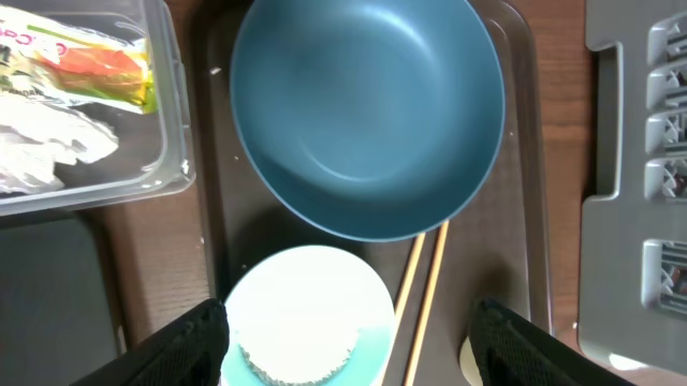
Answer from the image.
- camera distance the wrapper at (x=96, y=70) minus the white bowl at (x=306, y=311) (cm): -5.8
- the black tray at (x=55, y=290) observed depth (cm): 22.6
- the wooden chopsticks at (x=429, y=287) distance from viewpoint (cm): 30.5
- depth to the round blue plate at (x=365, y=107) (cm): 28.5
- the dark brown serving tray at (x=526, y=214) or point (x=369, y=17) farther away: dark brown serving tray at (x=526, y=214)
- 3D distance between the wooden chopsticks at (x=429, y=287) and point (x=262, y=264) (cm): 15.5
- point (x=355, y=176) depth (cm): 28.5
